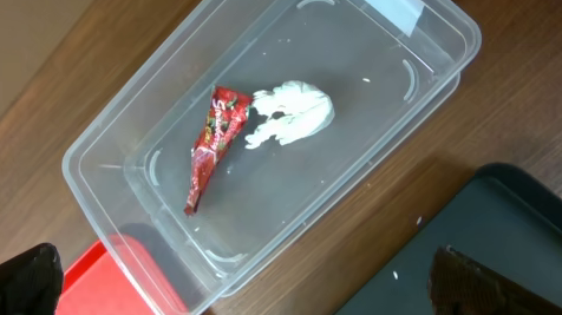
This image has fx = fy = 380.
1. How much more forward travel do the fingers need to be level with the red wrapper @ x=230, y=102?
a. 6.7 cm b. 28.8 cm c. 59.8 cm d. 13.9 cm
b
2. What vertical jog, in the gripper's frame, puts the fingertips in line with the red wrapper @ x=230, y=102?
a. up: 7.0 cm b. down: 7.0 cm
b
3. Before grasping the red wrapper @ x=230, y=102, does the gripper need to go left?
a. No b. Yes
b
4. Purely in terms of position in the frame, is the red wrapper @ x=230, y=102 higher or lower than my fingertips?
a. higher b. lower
a
